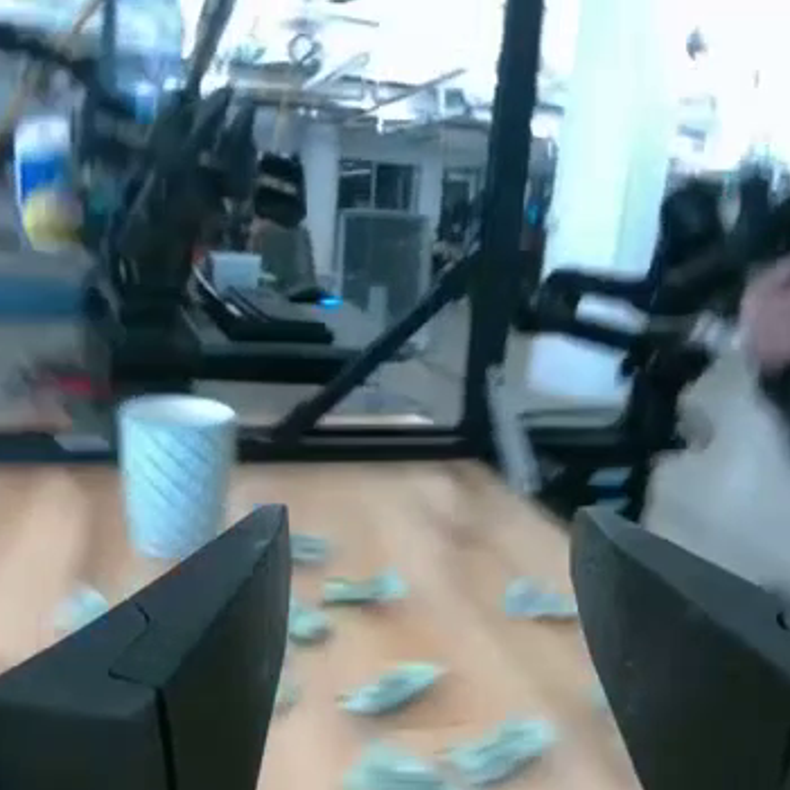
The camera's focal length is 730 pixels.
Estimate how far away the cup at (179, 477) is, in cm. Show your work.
Real span ~ 7.6 cm
Opposite edges: (120, 477), (229, 477)
Span in the image = 229 - 120 = 109 px
Distance = focal length * real span / span in the image = 730 * 7.6 / 109 = 50.9 cm
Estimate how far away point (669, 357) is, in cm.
82.3
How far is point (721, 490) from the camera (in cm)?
236.7
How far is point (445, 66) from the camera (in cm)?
364.4
